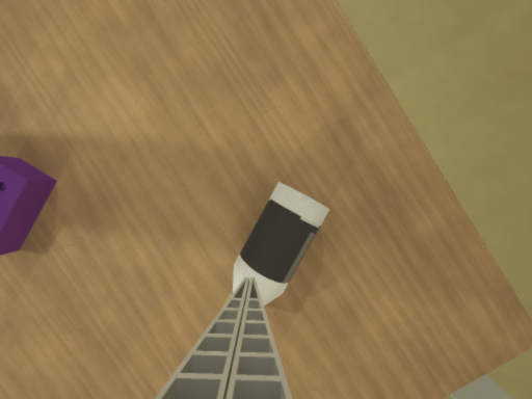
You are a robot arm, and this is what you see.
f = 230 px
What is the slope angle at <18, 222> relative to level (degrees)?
90
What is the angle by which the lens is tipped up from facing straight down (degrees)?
3
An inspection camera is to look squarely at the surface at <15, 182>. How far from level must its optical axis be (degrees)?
90
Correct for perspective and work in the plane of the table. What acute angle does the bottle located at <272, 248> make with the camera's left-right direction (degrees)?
62
